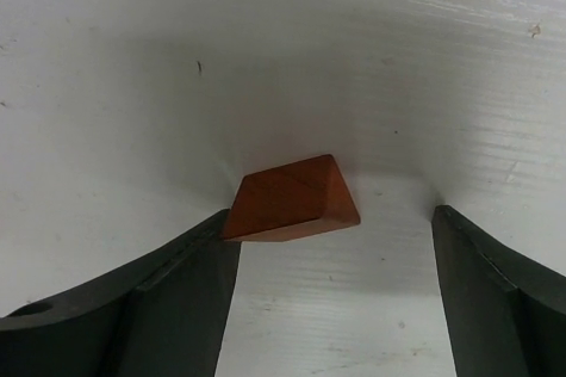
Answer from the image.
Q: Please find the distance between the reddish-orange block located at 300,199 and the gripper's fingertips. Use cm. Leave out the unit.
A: 2.8
